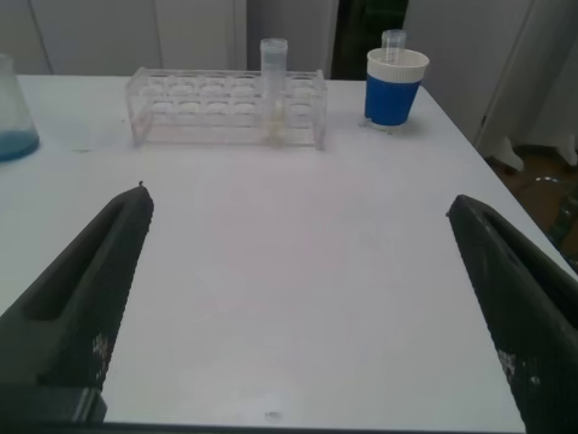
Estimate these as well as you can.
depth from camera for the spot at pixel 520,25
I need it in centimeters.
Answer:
139.6 cm.
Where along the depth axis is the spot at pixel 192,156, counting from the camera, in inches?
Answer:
18.5 in.
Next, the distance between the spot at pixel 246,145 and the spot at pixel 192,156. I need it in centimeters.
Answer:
7.0 cm.
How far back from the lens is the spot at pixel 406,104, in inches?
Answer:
20.8 in.
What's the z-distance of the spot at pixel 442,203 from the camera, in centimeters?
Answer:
41.9 cm.
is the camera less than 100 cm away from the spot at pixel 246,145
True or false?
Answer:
True.
